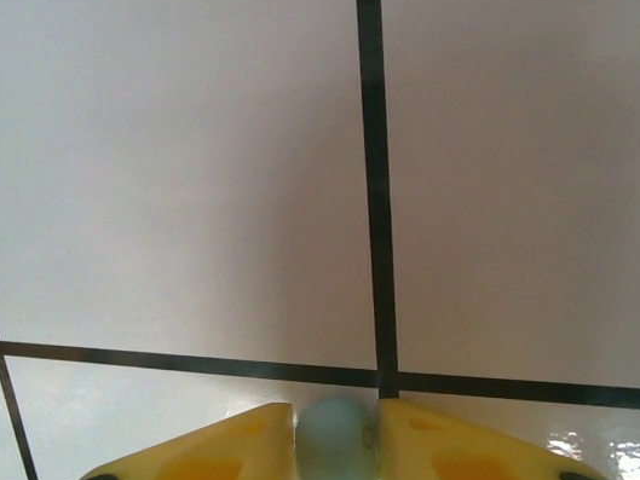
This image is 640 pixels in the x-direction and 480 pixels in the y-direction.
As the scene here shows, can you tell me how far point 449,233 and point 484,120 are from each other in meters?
0.02

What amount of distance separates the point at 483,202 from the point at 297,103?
0.04 metres

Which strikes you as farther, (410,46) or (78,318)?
(78,318)

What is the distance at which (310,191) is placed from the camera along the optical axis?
8.5 centimetres

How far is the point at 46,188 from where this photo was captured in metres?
0.10

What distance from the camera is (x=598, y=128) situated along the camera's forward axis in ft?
0.23

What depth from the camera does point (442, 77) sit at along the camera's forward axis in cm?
7.4

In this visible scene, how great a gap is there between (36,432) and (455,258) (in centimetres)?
11.7

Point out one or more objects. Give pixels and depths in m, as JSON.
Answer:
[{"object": "teal earbud", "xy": [335, 462], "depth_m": 0.083}, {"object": "tiles", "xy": [156, 136], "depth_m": 0.092}]

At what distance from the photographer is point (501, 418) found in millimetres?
85

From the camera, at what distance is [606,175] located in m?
0.07

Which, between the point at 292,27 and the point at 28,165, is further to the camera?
the point at 28,165

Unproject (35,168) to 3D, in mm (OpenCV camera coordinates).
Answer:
(-61, -15, 102)

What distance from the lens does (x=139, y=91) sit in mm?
90

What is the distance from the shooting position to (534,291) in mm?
78

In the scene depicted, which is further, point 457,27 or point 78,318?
point 78,318

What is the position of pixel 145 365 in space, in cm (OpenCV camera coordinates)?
(-3.9, 2.8, 10.7)

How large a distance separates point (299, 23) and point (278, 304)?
5.0 centimetres
